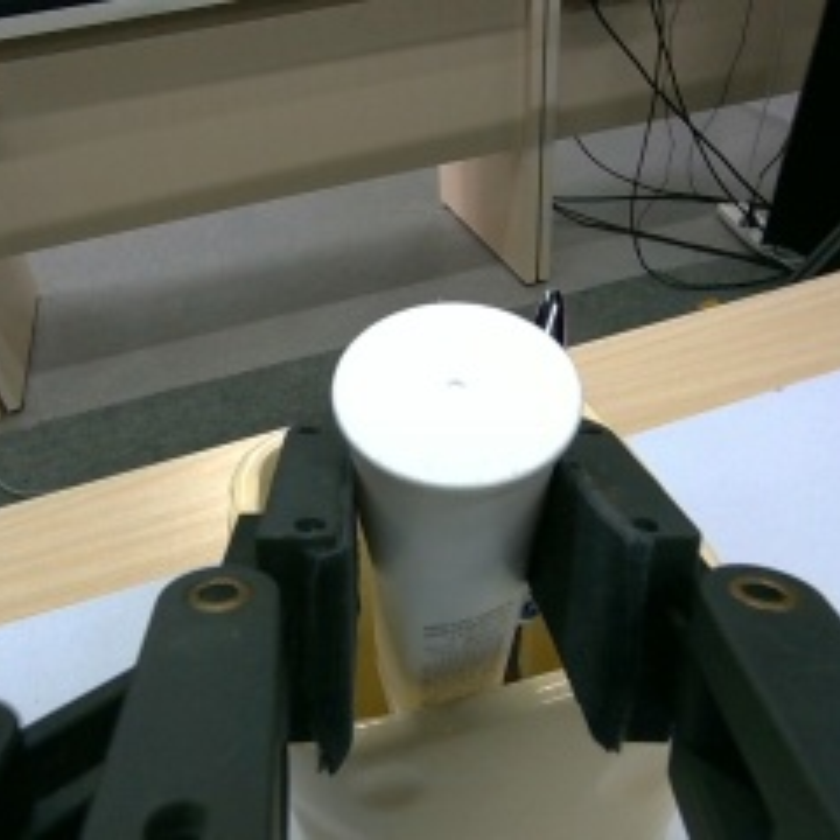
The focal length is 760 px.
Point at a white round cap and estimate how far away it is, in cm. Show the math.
Pixel: (456, 393)
Endpoints: (334, 397), (579, 397)
Size in pixels = 579 - 334 = 245 px
Real size ≈ 2.9 cm
Distance from the camera = focal length · real size / size in pixels = 760 · 2.9 / 245 = 9.0 cm
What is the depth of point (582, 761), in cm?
12.3
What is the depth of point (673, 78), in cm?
148.6
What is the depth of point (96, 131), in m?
1.38
